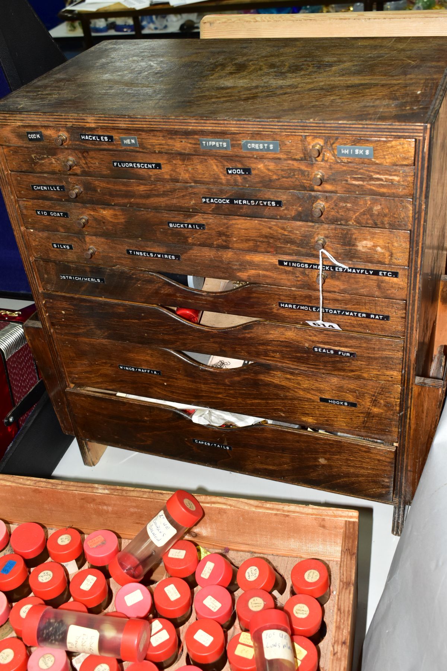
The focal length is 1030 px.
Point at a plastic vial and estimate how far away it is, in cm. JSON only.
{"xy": [87, 633], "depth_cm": 82.0}
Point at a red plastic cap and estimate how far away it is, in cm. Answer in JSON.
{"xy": [204, 641], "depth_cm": 82.0}
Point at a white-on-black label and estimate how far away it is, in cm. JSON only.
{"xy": [338, 268], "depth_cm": 89.6}
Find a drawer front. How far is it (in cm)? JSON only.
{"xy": [219, 170], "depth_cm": 88.0}
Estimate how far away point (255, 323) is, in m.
0.973
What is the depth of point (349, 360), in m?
0.953
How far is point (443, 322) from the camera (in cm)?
108.5
